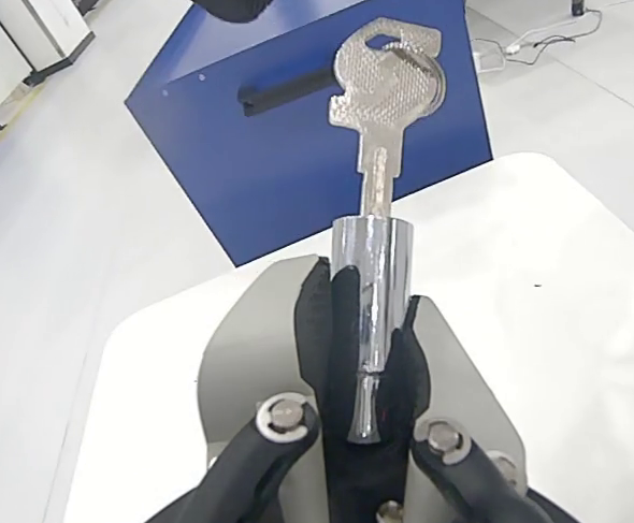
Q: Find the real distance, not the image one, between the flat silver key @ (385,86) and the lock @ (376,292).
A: ~6.0 cm.
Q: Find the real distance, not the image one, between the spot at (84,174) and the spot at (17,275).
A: ~90.0 cm.
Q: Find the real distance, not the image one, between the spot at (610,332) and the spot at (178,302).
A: ~50.5 cm.
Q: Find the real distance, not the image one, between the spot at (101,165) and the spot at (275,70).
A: ~285.6 cm.
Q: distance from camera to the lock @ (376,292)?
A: ~11.4 cm.
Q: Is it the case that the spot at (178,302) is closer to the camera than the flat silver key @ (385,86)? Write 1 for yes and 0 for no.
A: 0
